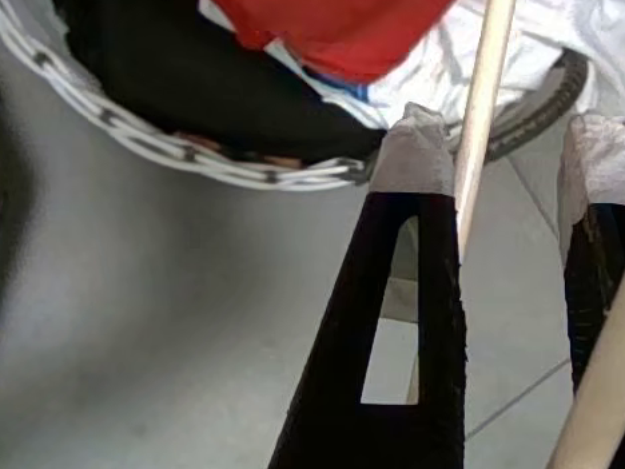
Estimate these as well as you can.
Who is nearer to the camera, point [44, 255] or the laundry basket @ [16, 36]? the laundry basket @ [16, 36]
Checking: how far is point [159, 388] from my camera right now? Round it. about 76 cm
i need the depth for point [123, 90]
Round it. about 48 cm
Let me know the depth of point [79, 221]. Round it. about 74 cm
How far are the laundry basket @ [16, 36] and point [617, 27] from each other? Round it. about 31 cm
